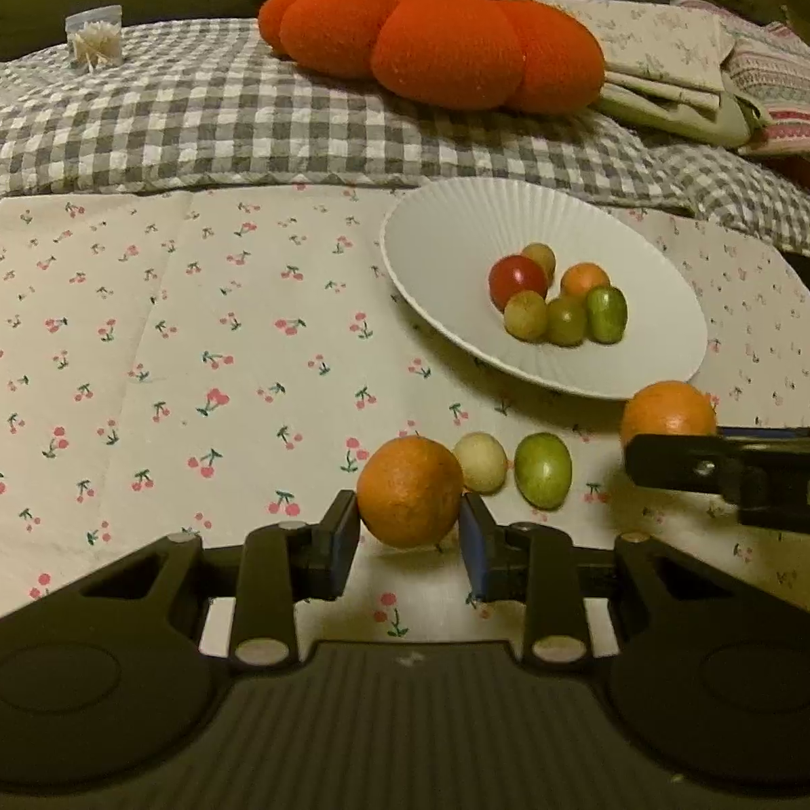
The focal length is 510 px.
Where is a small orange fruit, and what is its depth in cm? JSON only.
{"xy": [410, 484], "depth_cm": 14.1}
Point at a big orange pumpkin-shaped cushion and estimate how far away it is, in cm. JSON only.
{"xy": [444, 49], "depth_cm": 33.7}
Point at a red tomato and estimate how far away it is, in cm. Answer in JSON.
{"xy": [512, 275], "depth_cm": 29.2}
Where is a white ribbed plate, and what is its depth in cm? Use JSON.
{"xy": [448, 229], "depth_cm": 32.4}
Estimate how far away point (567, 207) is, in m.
0.356
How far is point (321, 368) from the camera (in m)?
0.265
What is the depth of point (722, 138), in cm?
53.2
